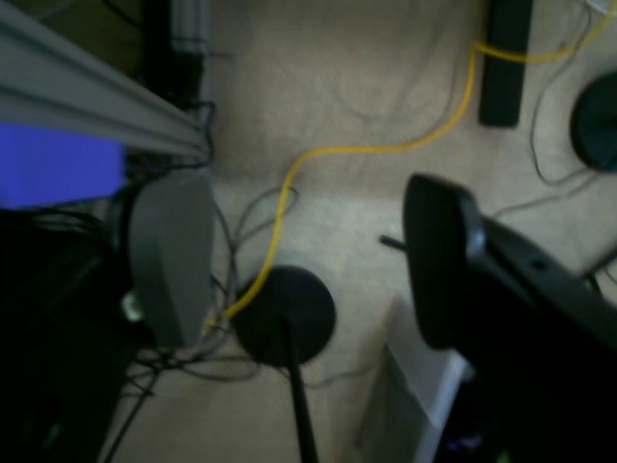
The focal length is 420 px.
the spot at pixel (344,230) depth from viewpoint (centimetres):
87.0
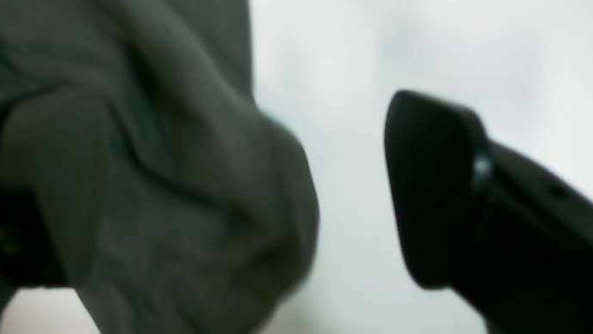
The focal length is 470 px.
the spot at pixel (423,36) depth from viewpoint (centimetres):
23.4
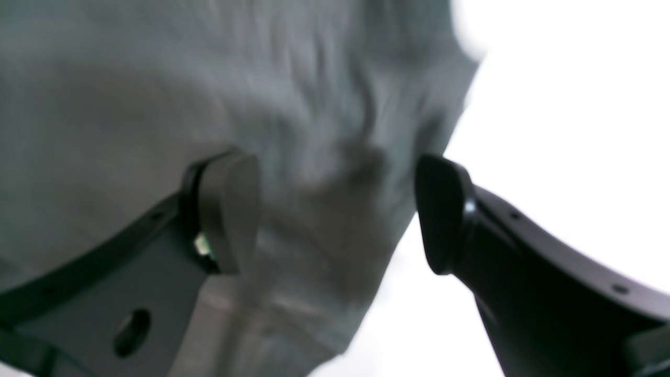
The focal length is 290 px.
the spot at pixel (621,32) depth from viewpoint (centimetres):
15.6
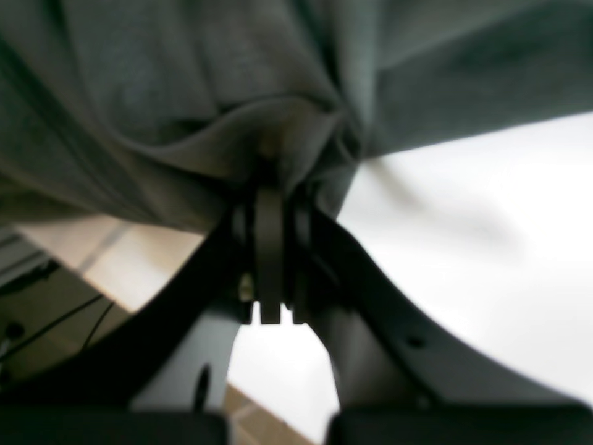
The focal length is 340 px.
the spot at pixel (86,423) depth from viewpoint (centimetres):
3.8
